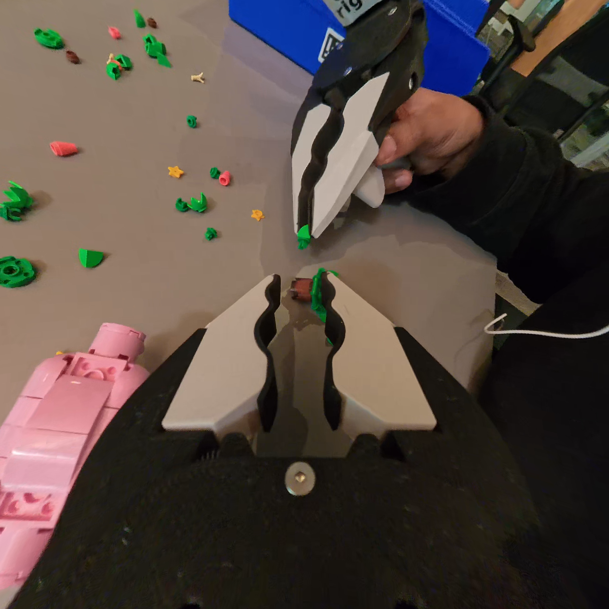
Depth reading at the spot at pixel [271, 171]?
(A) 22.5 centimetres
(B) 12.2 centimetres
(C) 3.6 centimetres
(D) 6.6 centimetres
A
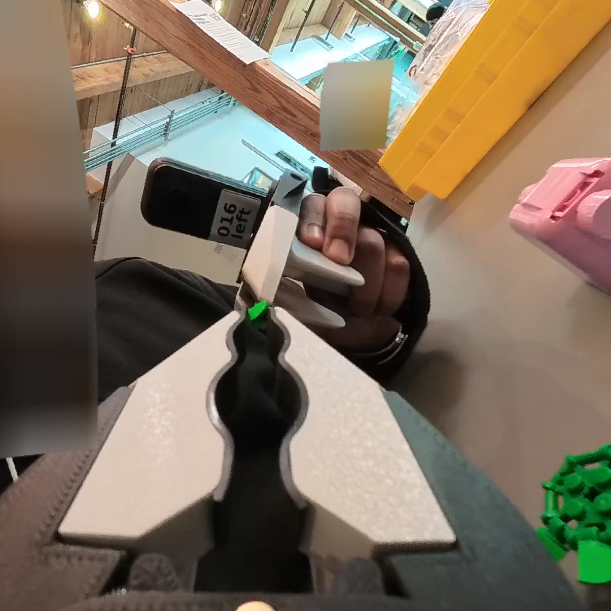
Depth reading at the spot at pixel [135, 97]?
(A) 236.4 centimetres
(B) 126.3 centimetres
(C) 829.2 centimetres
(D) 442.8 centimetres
D
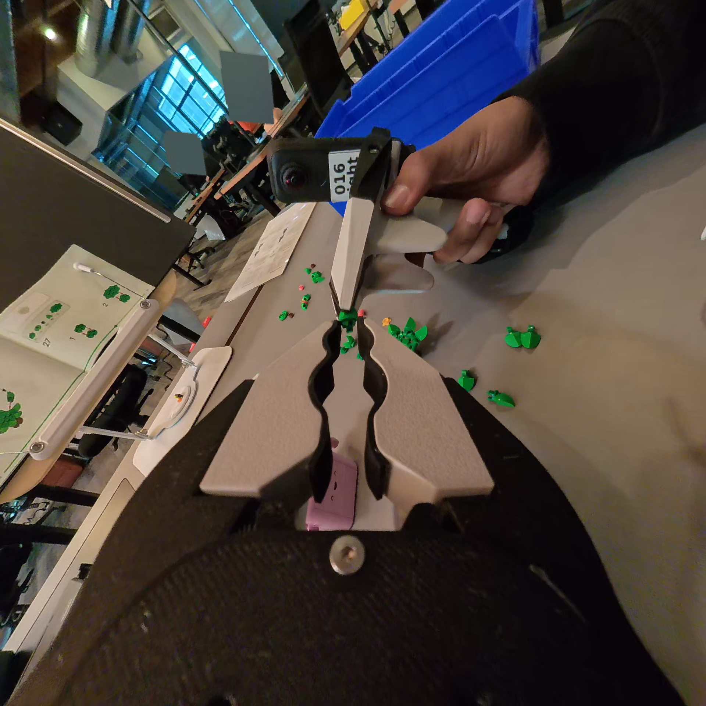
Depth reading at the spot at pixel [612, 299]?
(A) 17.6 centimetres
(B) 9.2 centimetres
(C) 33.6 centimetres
A
